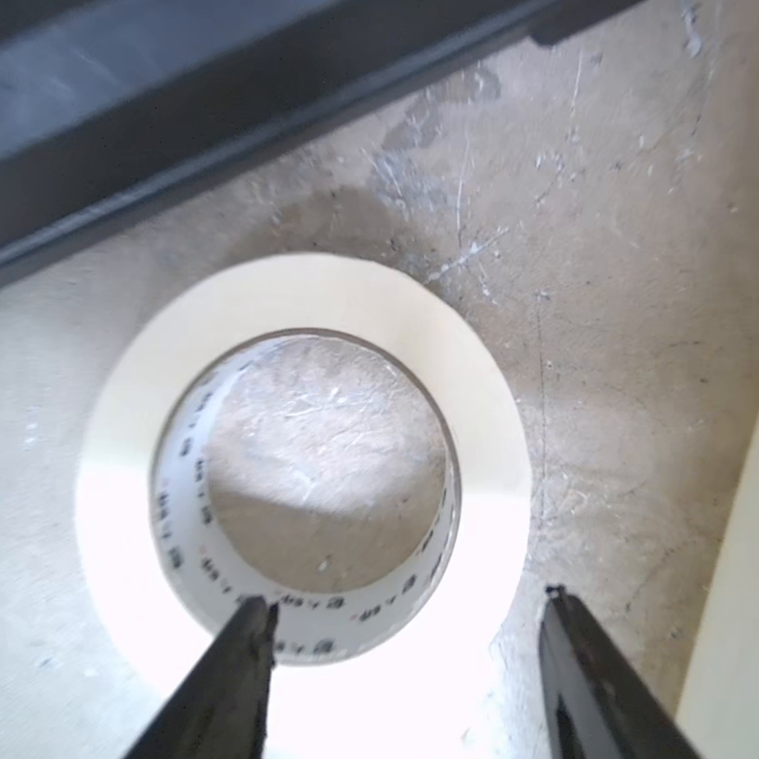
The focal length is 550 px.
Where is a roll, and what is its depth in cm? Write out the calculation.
Position in the image: (383, 649)
Opposite edges: (81, 457), (518, 581)
Span in pixels = sqrt((518 - 81)^2 + (581 - 457)^2) = 454 px
Real span ≈ 11.5 cm
Distance = focal length * real span / span in pixels = 550 * 11.5 / 454 = 13.9 cm
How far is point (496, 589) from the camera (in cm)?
14.0
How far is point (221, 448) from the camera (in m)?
0.176
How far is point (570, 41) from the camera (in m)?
0.183
